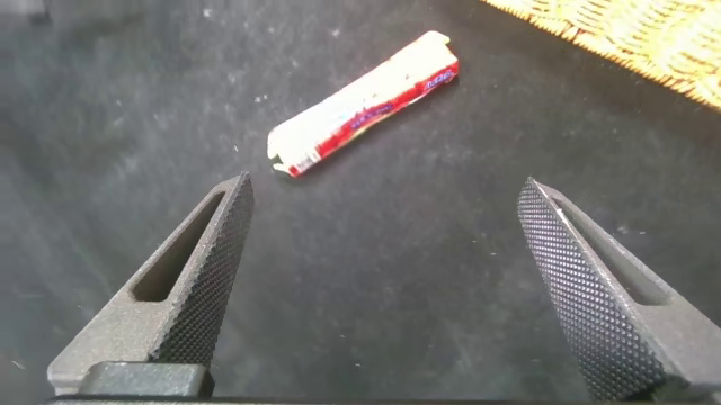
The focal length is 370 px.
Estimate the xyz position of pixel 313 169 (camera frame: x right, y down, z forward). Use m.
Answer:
(-0.030, -0.025, 0.246)

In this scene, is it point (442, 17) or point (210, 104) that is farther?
point (210, 104)

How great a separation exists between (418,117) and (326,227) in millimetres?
94

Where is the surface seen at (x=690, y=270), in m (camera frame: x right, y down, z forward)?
(0.171, 0.033, 0.186)

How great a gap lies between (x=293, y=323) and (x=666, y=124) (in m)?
0.246

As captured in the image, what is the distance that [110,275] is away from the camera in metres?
0.259

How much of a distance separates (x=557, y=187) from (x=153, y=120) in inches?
11.40

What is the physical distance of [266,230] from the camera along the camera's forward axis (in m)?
0.243

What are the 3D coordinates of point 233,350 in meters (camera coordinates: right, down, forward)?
(-0.078, 0.091, 0.229)

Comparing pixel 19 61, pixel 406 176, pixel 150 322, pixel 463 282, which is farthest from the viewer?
pixel 19 61

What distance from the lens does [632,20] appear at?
0.632 ft

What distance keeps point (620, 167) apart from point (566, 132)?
0.035 metres

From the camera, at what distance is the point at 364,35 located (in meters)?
0.262

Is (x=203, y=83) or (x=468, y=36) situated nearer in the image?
(x=468, y=36)

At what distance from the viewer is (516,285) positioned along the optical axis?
203 mm

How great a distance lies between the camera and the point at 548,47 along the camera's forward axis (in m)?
0.232

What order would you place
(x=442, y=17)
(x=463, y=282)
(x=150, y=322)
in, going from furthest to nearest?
1. (x=442, y=17)
2. (x=463, y=282)
3. (x=150, y=322)

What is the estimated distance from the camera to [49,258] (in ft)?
0.898

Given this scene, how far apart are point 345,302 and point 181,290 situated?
0.486 ft

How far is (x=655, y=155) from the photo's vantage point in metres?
0.203

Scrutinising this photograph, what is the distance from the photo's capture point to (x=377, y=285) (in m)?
0.219

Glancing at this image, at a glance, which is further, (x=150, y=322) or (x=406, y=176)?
(x=406, y=176)

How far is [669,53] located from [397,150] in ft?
0.508
